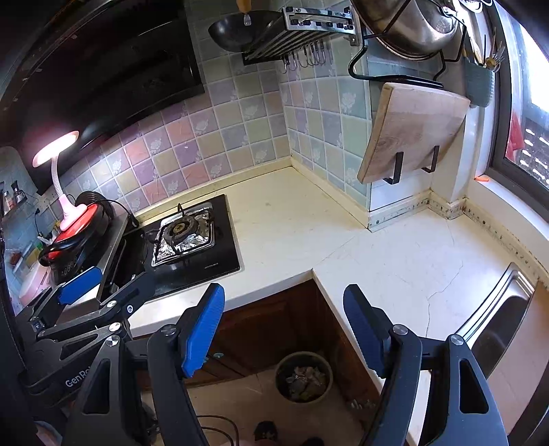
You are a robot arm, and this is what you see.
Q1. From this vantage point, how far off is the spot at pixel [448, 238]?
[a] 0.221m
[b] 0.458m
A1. b

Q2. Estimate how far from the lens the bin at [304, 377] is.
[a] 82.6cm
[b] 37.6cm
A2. a

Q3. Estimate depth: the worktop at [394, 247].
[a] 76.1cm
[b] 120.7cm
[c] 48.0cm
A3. c

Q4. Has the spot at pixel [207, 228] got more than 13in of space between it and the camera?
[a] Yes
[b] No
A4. a

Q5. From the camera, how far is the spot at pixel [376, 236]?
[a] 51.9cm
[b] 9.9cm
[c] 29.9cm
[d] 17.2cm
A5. a

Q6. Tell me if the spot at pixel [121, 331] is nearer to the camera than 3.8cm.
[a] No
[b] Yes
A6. a

